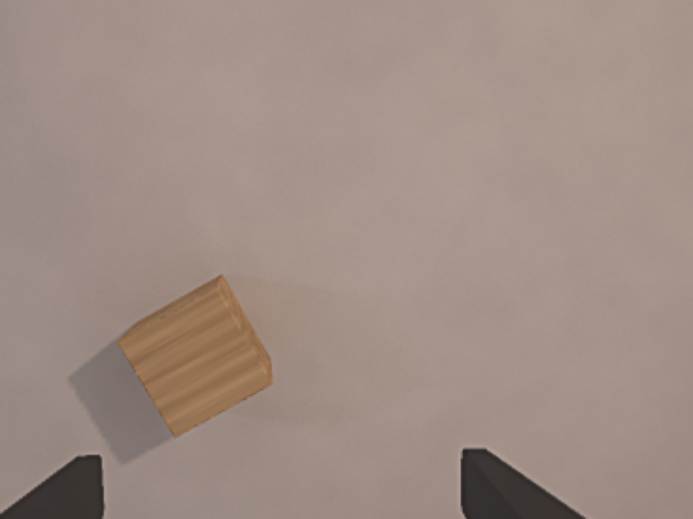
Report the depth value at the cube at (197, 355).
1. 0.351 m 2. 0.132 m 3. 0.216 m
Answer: 3
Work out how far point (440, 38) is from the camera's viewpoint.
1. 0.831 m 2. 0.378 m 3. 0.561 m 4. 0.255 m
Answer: 4
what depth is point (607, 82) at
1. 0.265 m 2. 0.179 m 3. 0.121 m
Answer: 1
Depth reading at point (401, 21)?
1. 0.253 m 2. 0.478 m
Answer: 1
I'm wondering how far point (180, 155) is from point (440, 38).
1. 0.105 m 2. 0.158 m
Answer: 1
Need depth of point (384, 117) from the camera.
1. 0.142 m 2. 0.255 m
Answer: 2
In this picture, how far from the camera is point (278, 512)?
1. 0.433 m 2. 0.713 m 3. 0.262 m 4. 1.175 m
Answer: 3
